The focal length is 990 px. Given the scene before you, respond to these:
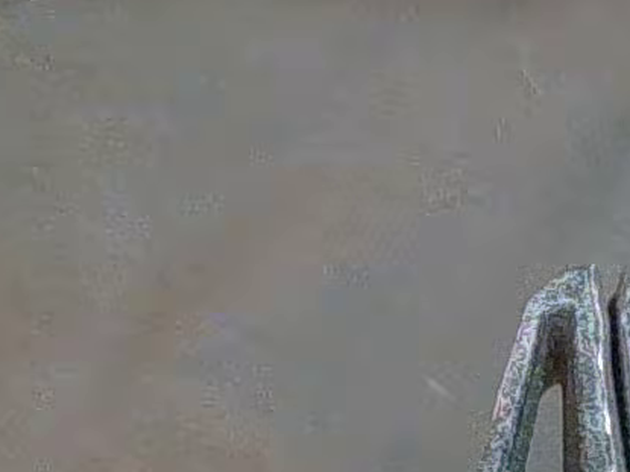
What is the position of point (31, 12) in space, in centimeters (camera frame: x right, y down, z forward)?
(-4.8, -3.9, 19.5)

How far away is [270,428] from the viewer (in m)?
0.189

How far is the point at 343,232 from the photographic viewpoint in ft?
0.625

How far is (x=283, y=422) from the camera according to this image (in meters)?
0.189

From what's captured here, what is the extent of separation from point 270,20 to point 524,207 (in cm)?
5.8

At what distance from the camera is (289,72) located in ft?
0.632

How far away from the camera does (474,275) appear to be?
0.611ft

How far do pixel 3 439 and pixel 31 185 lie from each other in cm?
4.7

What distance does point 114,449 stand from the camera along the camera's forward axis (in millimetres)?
193

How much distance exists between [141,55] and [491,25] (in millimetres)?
64

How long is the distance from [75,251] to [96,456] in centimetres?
3.8

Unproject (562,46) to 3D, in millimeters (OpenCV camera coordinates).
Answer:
(46, -35, 182)

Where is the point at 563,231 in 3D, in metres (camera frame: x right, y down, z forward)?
(0.047, -0.001, 0.183)

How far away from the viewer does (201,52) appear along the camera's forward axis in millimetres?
194

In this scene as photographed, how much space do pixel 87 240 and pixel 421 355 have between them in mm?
65

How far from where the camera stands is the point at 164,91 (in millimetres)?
195

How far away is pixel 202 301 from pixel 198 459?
0.030 m

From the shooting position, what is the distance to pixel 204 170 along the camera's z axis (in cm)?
19.4
